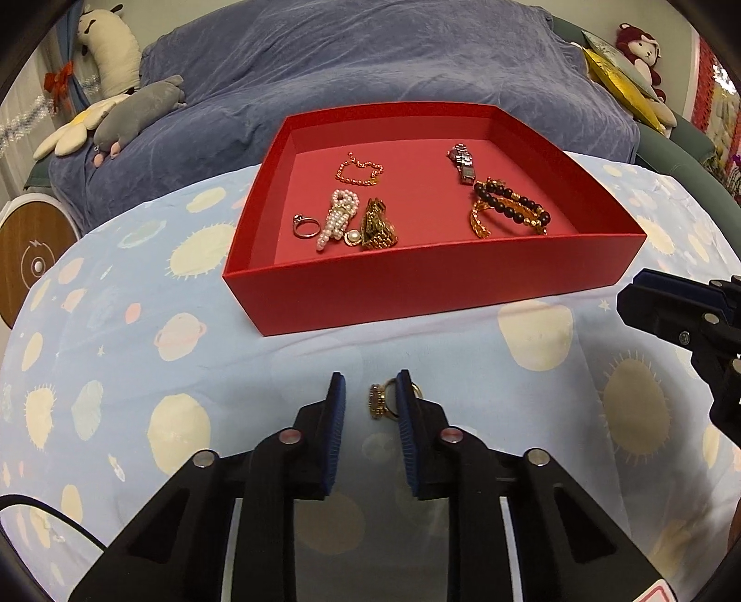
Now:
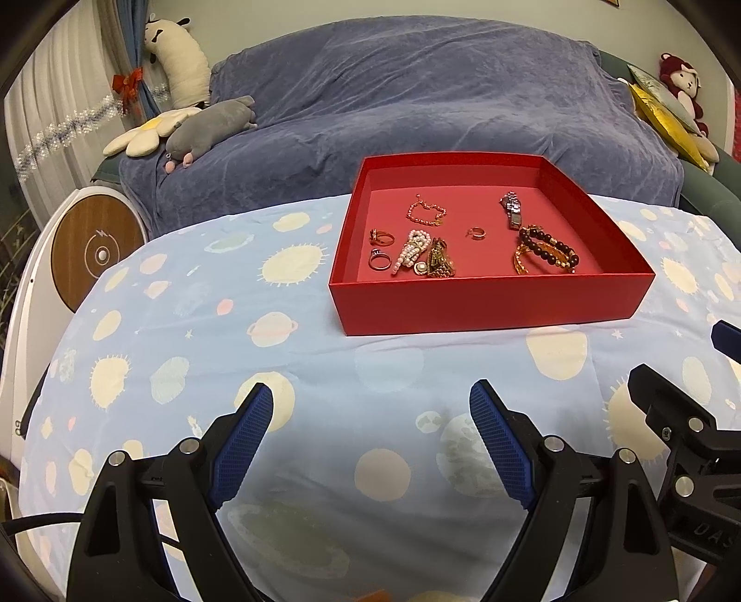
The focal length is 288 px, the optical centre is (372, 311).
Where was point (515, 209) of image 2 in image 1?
[466, 161]
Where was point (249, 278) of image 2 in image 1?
[157, 273]
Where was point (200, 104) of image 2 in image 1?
[130, 91]
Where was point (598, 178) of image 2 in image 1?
[549, 135]
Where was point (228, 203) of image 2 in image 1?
[156, 189]
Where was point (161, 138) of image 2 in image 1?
[88, 131]
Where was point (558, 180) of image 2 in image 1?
[514, 131]
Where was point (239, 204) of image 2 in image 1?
[168, 189]
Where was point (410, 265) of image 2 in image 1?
[339, 236]
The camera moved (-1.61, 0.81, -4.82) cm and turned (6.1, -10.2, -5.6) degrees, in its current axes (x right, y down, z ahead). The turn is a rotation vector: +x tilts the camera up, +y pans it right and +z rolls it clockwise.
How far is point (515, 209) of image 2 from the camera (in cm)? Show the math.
Match in image 1: (466, 161)
Lens distortion: too large to triangulate
Estimated depth ≈ 27.7 cm
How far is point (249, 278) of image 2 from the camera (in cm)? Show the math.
Match in image 1: (157, 273)
Lens distortion: too large to triangulate
Estimated depth ≈ 26.8 cm
